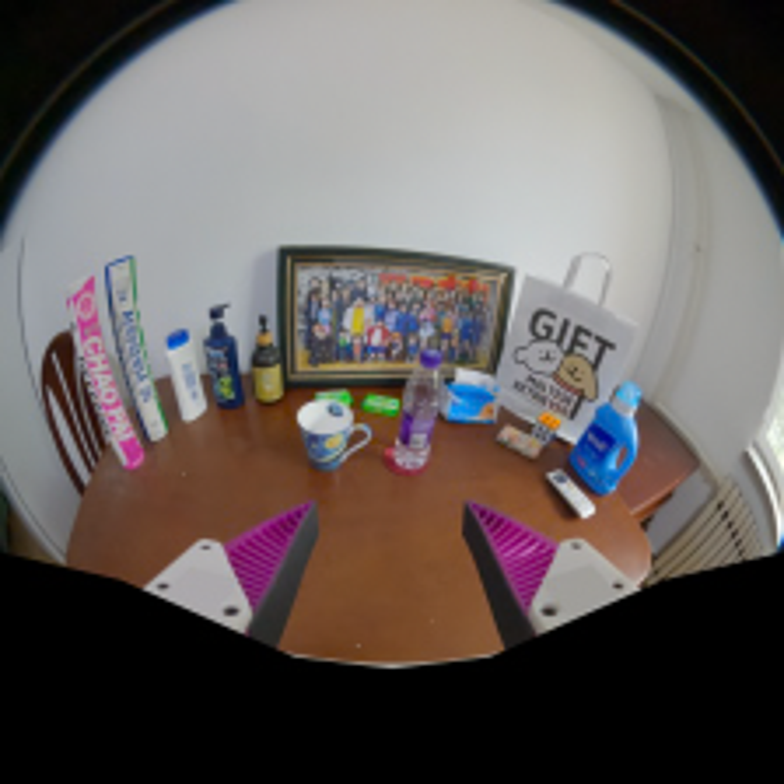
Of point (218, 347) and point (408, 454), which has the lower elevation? point (408, 454)
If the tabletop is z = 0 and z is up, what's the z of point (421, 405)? about 15.4 centimetres
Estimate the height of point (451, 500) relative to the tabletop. about 0.0 centimetres
